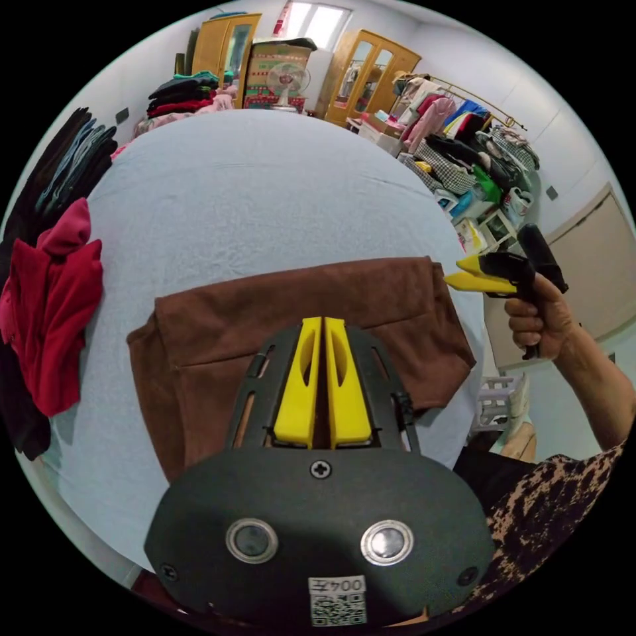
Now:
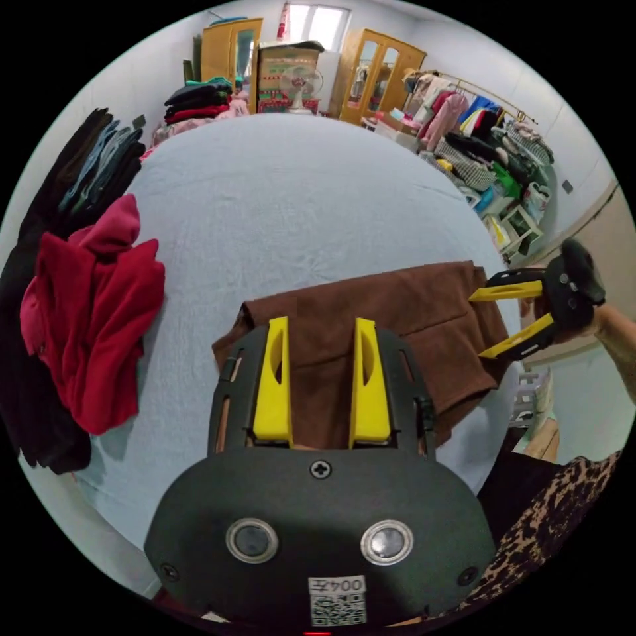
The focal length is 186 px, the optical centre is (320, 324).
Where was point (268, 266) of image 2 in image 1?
[188, 263]
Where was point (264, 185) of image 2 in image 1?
[208, 181]
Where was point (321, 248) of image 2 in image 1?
[244, 242]
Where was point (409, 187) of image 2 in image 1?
[366, 181]
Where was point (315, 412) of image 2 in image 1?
[209, 413]
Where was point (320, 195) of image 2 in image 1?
[260, 188]
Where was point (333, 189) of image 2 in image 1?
[276, 183]
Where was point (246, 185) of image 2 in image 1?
[191, 182]
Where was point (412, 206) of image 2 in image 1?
[364, 199]
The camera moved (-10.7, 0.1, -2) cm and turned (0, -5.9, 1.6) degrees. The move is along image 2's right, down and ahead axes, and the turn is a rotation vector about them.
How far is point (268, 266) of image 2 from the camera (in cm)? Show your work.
Same point in image 1: (188, 263)
Lens distortion: too large to triangulate
Estimated depth ≈ 29.7 cm
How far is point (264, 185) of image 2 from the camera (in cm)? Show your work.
Same point in image 1: (208, 181)
Lens distortion: too large to triangulate
Estimated depth ≈ 36.2 cm
